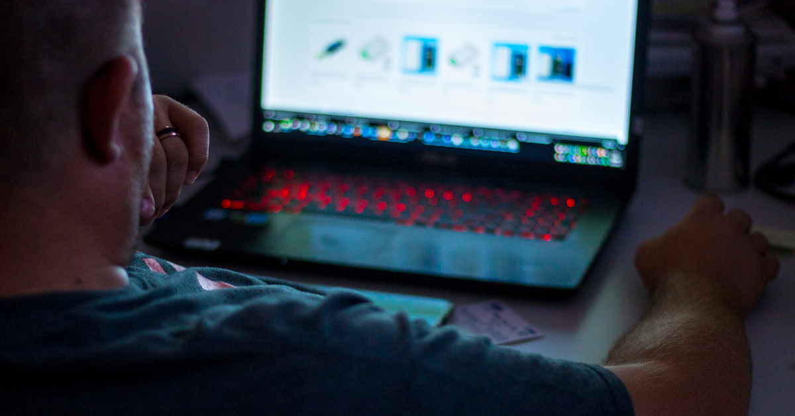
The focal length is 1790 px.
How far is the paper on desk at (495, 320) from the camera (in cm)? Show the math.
Edges: (457, 306), (536, 338)
True size: about 7.3 cm
Size in the image = sqrt((536 - 457)^2 + (338 - 306)^2) = 85 px
Distance from the camera = focal length * true size / size in the image = 1790 * 7.3 / 85 = 153.7 cm
